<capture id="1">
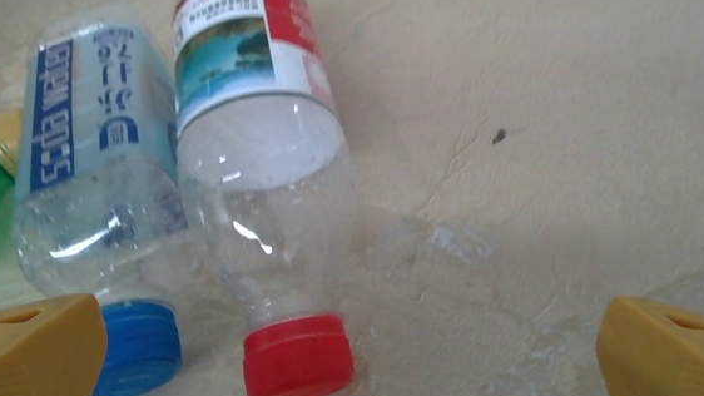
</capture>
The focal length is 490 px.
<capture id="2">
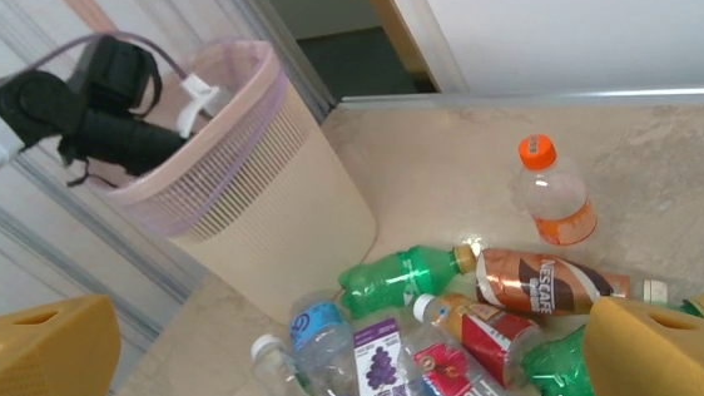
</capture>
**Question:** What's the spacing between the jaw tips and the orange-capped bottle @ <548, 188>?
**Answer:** Approximately 40.1 centimetres.

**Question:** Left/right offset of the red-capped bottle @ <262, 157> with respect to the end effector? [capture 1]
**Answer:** Left: 2.9 centimetres.

